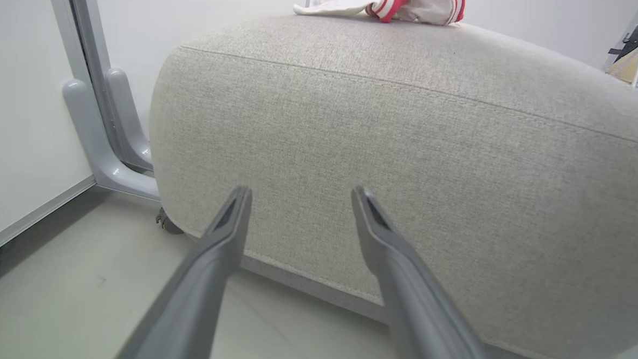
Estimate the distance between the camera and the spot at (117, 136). around 47.7 cm
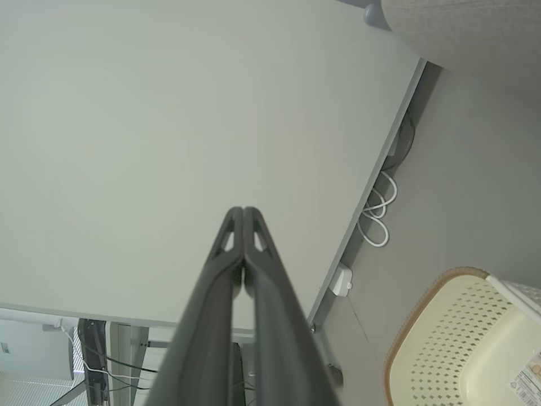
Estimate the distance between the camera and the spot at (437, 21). around 27.1 cm
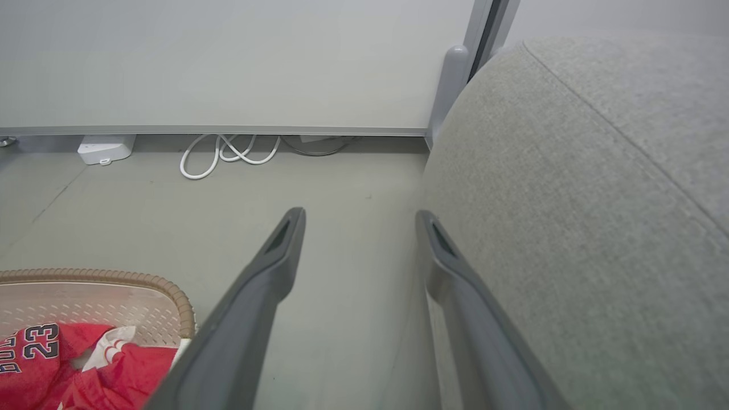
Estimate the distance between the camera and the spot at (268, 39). around 43.8 cm
